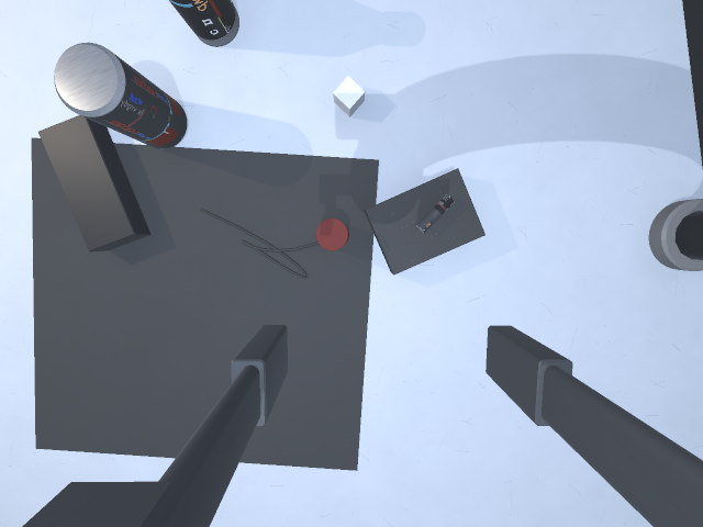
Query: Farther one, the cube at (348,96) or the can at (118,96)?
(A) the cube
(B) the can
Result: A
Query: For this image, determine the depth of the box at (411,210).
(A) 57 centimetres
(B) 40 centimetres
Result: B
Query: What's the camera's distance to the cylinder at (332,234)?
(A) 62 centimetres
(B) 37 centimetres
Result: B
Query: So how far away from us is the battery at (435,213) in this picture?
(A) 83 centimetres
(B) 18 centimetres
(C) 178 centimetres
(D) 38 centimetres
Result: D
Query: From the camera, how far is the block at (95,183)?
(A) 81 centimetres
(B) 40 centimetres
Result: B
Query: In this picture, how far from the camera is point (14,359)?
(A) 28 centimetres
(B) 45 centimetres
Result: B
